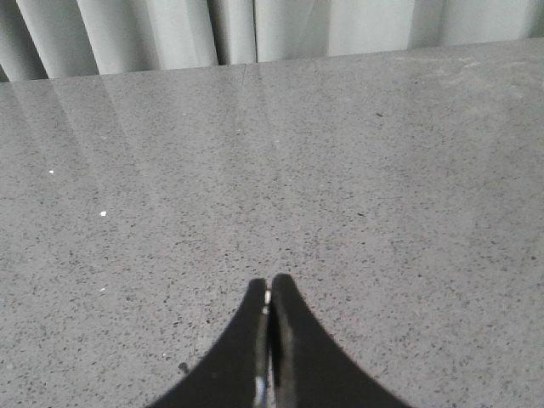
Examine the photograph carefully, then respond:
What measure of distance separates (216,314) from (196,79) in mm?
405

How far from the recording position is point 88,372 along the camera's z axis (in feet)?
0.862

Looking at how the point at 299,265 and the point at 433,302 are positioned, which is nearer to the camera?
the point at 433,302

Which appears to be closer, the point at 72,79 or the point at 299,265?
the point at 299,265

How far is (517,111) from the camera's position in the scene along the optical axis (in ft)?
1.498

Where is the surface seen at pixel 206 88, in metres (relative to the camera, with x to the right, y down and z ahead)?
(-0.086, -0.145, 0.576)

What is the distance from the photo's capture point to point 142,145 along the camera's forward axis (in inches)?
18.62

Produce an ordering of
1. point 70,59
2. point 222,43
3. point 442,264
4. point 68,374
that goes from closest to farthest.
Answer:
point 68,374, point 442,264, point 222,43, point 70,59

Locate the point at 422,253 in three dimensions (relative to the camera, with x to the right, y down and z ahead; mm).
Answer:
(114, 44, 313)

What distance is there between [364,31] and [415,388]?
0.520 m

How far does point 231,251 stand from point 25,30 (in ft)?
1.804

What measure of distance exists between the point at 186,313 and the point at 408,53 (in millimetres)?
493

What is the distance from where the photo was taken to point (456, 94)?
19.61 inches

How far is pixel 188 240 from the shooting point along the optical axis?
0.346 metres

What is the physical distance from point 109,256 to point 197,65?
38.9 cm

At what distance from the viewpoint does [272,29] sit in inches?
23.94

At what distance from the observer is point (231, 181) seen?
406 millimetres

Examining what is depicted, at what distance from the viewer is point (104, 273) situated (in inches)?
12.88

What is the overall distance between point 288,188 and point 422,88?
0.246 meters

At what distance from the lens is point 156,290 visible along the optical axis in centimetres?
30.9

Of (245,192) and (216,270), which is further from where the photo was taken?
(245,192)

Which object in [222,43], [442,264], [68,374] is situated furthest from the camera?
[222,43]

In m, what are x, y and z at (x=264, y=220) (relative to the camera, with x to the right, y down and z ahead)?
(-0.004, 0.023, 0.357)
